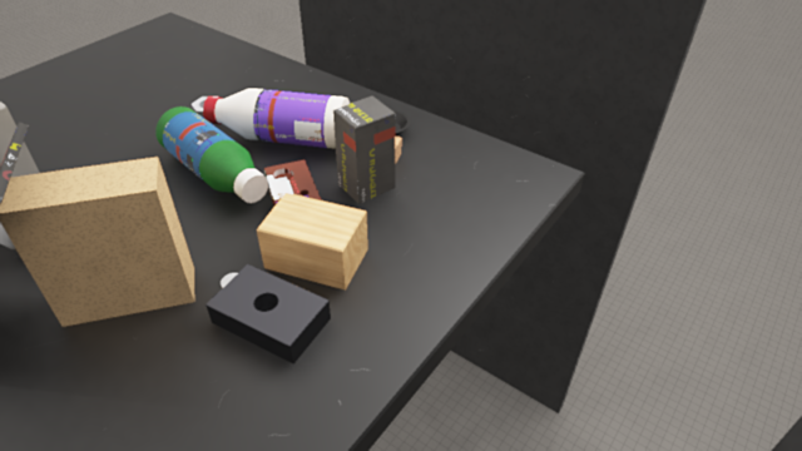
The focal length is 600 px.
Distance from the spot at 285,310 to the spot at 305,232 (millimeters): 68
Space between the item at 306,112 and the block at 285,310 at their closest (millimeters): 189
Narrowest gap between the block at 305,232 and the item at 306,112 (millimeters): 120
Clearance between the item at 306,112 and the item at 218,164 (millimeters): 5
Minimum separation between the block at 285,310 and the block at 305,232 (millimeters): 18
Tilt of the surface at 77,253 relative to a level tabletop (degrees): 90
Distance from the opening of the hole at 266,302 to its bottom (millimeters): 15
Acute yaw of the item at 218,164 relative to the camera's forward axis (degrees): 45
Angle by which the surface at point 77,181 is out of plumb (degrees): 90
